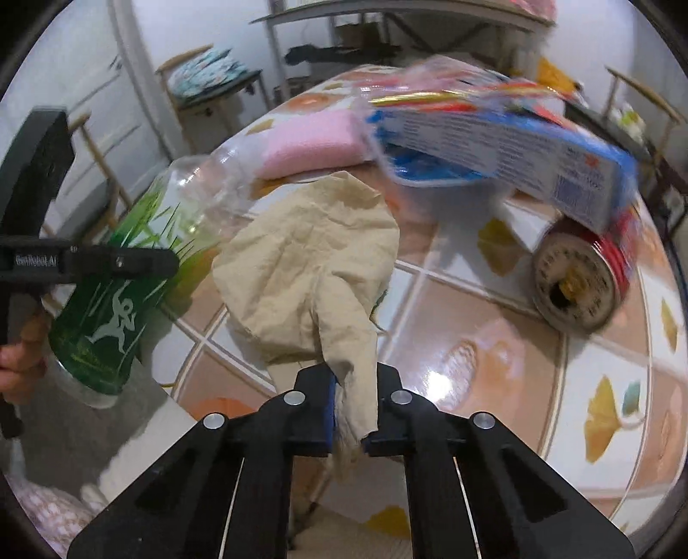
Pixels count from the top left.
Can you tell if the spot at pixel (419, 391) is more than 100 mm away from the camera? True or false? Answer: True
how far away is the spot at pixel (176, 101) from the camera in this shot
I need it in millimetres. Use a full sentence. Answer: The camera sees the spot at pixel (176, 101) at a depth of 986 mm.
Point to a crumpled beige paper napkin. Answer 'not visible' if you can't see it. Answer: (310, 257)
